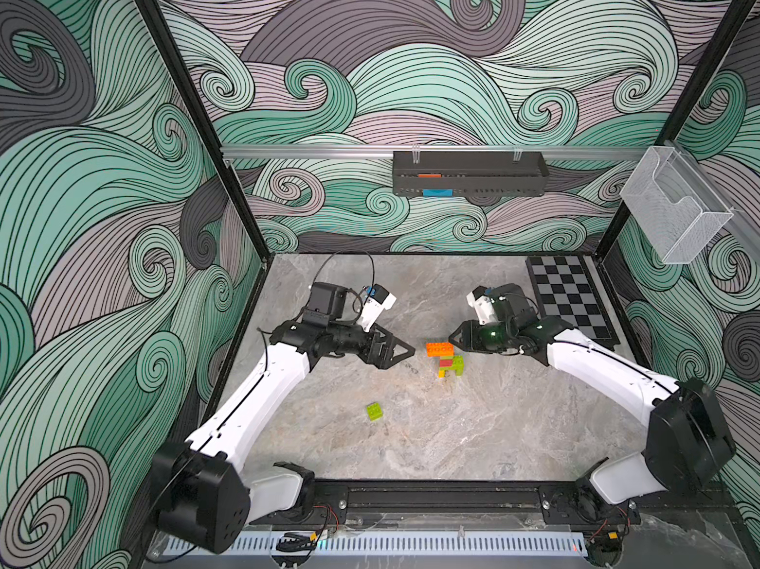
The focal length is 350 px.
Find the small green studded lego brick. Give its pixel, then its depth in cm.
(374, 412), 87.1 cm
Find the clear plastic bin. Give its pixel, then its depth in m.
(672, 204), 0.806 m
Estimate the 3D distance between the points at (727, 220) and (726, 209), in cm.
2.3
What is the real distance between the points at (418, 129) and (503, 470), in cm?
86.5
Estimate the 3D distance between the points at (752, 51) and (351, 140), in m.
0.898
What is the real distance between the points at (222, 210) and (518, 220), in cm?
91.7
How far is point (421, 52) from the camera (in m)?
0.806
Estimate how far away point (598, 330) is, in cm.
98.9
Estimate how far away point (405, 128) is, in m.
0.938
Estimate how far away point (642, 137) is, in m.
0.953
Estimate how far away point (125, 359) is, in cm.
68.0
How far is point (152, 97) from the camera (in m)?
0.754
